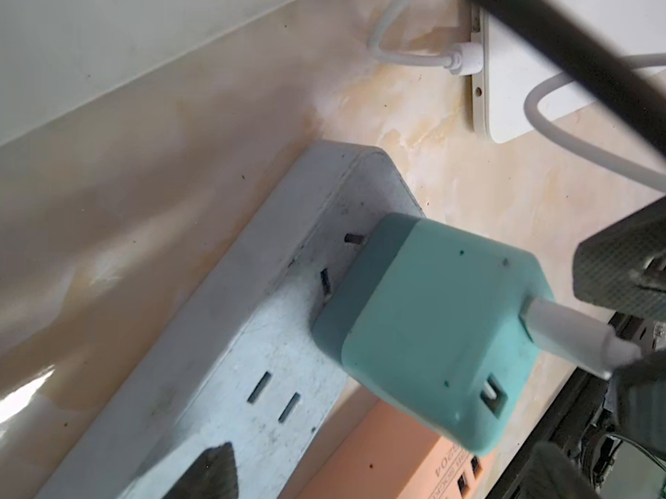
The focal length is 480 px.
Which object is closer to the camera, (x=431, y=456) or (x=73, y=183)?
(x=73, y=183)

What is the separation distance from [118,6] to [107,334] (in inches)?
2.78

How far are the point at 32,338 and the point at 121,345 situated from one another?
19mm

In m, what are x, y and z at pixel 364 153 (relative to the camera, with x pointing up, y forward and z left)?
(0.025, 0.127, -0.009)

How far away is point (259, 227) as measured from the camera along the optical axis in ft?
0.437

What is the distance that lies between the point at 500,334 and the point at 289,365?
5.4 centimetres

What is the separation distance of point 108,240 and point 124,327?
0.070 ft

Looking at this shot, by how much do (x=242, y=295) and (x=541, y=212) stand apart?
0.199 m

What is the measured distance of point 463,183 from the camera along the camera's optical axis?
204 mm

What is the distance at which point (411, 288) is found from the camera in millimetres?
116

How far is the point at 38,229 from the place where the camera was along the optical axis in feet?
0.349

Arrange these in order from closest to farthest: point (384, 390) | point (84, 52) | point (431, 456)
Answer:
point (84, 52)
point (384, 390)
point (431, 456)

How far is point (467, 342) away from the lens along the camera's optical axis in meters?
0.103

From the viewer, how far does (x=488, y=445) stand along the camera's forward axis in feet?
0.345

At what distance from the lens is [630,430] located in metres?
0.090

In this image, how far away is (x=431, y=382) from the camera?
10.3 centimetres

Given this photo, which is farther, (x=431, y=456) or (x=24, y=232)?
(x=431, y=456)

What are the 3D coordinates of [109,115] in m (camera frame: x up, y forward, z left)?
(0.028, 0.109, 0.049)

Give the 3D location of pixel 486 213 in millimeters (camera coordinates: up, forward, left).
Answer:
(16, 222, -74)

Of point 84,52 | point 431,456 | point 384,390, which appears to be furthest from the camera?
point 431,456

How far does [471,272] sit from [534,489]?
0.042 metres

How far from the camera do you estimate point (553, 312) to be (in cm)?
10.2

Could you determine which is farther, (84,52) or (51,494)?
(51,494)
